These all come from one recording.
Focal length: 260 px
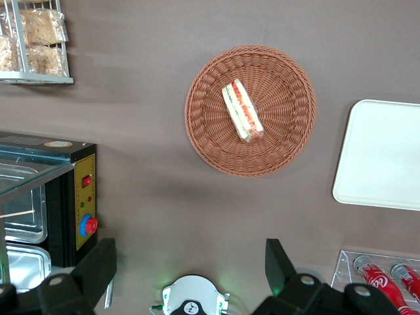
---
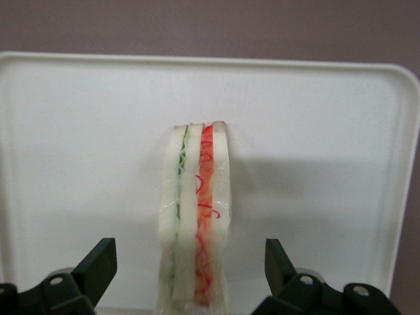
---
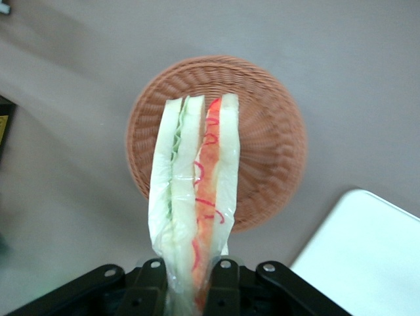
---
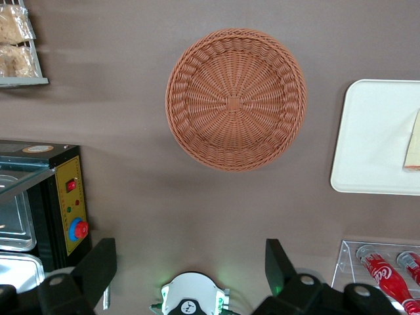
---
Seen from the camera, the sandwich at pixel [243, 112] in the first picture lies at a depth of 53 cm.
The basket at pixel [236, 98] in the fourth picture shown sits 57 cm from the camera.
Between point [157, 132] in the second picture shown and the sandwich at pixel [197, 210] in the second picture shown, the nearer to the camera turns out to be the sandwich at pixel [197, 210] in the second picture shown.
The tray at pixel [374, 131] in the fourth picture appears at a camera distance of 58 cm.
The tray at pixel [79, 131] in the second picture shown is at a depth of 23 cm.
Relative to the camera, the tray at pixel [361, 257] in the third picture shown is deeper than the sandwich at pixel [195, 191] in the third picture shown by 34 cm.
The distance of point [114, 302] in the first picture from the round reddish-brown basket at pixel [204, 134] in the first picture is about 61 cm.
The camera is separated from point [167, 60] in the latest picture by 56 cm.
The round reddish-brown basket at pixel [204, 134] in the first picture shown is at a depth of 63 cm.
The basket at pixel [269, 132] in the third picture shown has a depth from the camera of 43 cm.
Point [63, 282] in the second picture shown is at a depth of 10 cm.
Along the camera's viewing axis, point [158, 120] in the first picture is 64 cm out.
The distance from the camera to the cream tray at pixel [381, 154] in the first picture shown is 63 cm.
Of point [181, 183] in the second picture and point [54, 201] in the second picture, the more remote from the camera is point [54, 201] in the second picture.
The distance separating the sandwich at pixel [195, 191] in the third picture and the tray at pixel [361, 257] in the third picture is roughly 47 cm.
